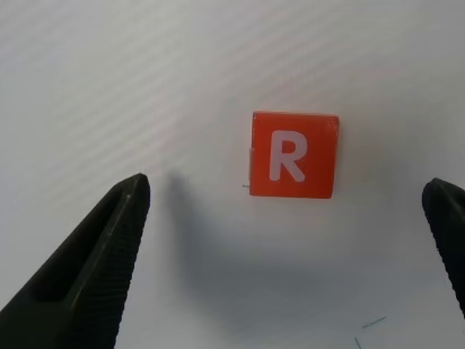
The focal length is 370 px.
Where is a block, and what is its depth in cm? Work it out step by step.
Location: (292, 158)
Edges: (250, 153), (335, 157)
Size in pixels = √((335 − 250)² + (157 − 153)²) = 85 px
Physical size ≈ 2.9 cm
Depth = focal length × physical size ÷ size in pixels = 370 × 2.9 ÷ 85 = 12.6 cm
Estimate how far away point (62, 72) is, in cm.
13.2
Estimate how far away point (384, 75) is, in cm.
13.3
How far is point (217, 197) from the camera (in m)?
0.14
